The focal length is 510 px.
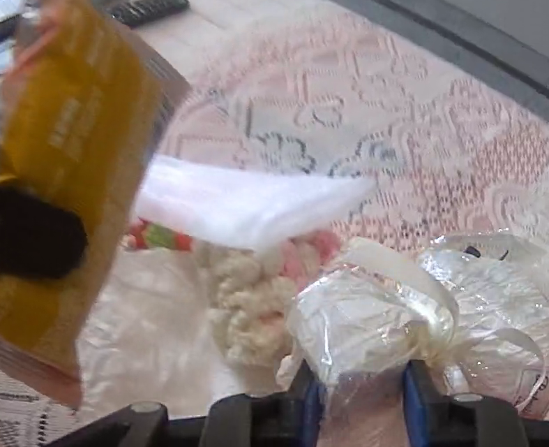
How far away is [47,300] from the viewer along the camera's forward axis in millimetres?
129

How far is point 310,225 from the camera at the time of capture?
0.792 ft

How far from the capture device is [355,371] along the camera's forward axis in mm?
121

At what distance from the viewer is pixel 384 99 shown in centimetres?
44.8

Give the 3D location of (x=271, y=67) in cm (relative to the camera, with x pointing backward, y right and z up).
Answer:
(-46.6, -0.5, 14.2)

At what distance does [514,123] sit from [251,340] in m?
0.360

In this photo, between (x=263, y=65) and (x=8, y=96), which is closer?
(x=8, y=96)

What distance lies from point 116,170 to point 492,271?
0.113 m

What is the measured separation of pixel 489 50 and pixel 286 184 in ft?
4.565

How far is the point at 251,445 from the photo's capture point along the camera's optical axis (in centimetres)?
8.3

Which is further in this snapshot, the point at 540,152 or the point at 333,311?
the point at 540,152

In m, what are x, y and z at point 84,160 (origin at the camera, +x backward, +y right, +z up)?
(-0.131, -0.050, 0.016)

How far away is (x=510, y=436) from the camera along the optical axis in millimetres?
74

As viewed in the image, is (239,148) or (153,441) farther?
(239,148)

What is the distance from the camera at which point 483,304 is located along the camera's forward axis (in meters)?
0.138

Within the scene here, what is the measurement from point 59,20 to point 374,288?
11.2 centimetres

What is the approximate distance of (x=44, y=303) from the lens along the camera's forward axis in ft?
0.422

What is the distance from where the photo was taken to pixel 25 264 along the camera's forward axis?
0.384 ft

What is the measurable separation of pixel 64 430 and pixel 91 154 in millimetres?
176

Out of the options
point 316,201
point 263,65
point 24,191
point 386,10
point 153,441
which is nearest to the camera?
point 153,441

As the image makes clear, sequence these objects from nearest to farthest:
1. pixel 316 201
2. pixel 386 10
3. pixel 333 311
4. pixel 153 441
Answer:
pixel 153 441
pixel 333 311
pixel 316 201
pixel 386 10

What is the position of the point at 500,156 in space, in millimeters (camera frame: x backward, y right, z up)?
(-417, 192, 60)

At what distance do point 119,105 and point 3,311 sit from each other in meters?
0.062
